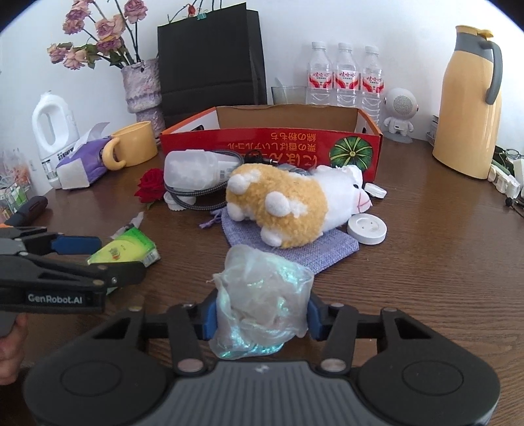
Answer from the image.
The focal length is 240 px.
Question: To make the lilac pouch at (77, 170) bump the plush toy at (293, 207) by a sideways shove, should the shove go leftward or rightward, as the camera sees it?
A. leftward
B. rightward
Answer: B.

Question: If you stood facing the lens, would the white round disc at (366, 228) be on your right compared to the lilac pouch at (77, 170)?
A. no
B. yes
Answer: A.

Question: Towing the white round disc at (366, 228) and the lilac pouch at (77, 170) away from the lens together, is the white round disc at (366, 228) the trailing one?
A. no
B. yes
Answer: B.

